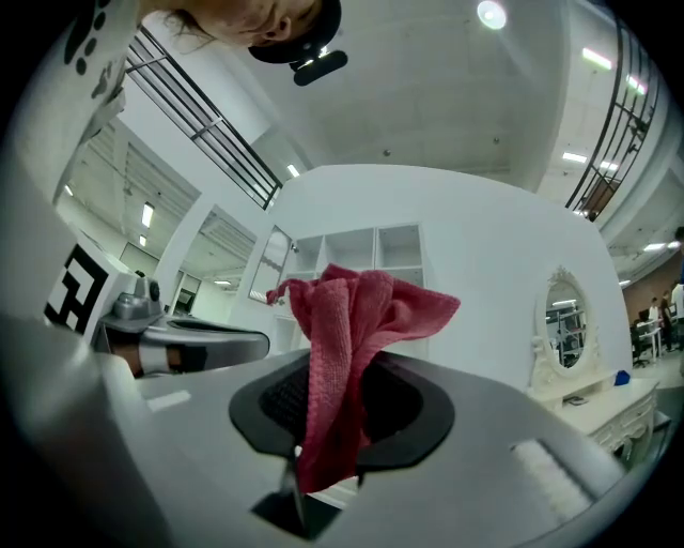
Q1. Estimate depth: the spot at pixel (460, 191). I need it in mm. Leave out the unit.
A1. 1124

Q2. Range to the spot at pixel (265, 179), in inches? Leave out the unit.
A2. 94.3

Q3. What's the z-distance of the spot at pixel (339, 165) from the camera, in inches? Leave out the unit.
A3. 83.2

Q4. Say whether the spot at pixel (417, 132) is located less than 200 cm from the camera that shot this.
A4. no

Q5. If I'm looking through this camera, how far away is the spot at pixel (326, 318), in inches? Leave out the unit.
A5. 3.5

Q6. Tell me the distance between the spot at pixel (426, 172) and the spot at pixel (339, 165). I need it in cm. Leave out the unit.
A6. 129.9

